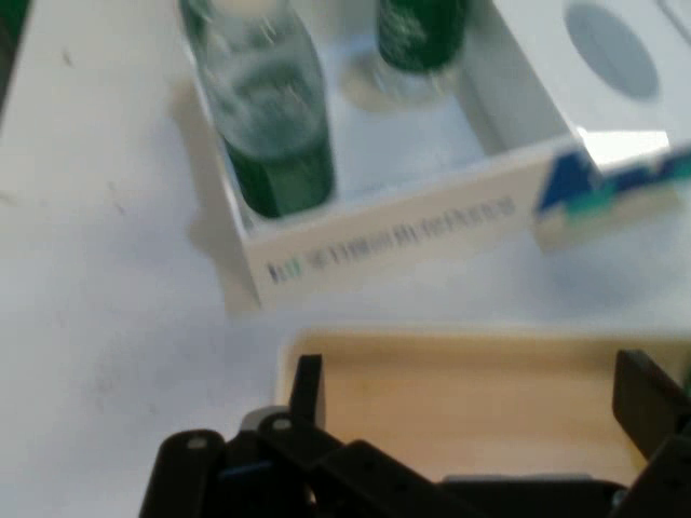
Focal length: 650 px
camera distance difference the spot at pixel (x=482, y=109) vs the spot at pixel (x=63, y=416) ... 10.0 cm
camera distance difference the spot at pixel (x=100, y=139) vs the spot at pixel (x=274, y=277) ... 10.8 cm
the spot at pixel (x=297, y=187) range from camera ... 38.1 cm
